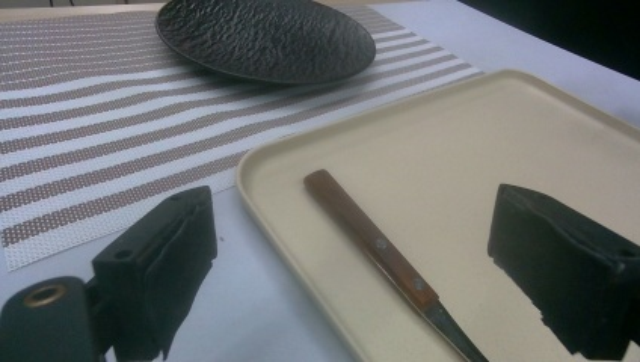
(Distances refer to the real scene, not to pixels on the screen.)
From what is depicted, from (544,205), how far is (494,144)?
0.748 feet

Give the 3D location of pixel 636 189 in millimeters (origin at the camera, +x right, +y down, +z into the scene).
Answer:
(264, 7, 272)

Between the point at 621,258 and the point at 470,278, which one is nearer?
the point at 621,258

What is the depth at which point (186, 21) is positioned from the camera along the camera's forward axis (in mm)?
312

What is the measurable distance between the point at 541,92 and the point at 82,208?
1.452 ft

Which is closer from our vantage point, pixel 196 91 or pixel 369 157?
pixel 369 157

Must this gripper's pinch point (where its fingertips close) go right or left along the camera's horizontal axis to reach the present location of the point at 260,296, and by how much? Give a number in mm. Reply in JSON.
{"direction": "left", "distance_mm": 38}

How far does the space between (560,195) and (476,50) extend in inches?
10.76

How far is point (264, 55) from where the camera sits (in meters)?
0.310

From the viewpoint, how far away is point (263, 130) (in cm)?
24.2

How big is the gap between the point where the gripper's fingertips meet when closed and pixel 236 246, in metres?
0.084

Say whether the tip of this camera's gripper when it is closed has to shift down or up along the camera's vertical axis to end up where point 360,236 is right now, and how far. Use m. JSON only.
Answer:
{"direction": "down", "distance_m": 0.022}

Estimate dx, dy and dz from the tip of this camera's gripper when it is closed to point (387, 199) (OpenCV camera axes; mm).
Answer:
(34, 5, 98)

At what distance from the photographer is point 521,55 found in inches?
18.38

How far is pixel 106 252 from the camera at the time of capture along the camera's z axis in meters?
0.062

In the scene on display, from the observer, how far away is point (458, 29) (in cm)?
49.6

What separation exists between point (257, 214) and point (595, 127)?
0.367 meters

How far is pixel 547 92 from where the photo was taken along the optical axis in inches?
14.53

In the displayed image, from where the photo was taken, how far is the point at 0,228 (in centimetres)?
15.7

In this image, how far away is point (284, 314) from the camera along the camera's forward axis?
15.1cm

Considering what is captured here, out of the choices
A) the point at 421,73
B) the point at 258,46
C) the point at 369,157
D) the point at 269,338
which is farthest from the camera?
the point at 421,73

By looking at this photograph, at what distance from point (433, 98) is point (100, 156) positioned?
273 mm

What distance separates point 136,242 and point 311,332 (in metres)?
0.105

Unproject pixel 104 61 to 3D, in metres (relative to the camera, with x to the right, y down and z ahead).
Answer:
(-0.179, -0.100, 0.270)

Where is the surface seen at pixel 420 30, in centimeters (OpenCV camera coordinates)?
(14.1, -21.2, 45.9)

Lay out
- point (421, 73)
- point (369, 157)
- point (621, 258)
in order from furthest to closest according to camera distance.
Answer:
point (421, 73), point (369, 157), point (621, 258)

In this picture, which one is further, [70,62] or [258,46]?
[258,46]
